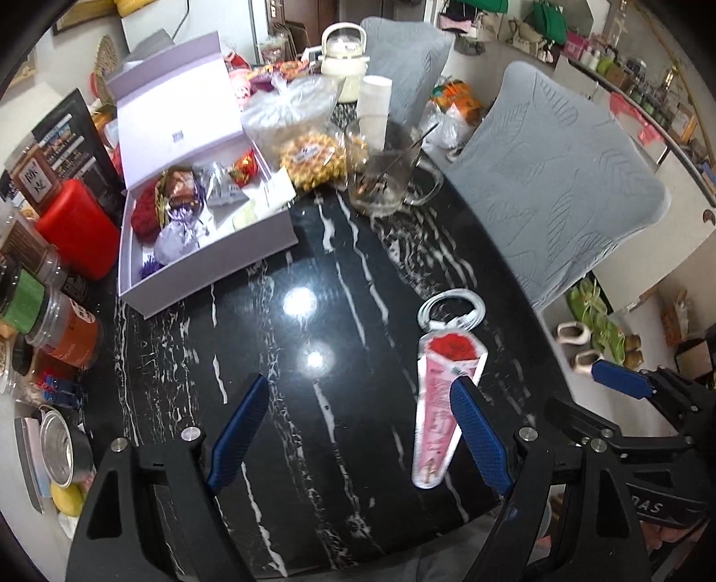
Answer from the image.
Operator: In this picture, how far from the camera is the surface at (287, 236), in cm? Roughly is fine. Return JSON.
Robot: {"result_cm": 30}
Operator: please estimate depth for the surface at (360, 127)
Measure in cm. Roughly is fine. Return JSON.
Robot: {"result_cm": 28}
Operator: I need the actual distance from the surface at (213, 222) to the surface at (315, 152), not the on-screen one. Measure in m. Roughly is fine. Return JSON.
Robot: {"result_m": 0.17}
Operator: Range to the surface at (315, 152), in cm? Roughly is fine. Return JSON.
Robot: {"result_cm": 33}
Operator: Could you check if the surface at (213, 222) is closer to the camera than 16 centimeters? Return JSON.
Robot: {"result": false}
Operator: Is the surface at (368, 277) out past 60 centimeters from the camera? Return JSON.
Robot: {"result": false}
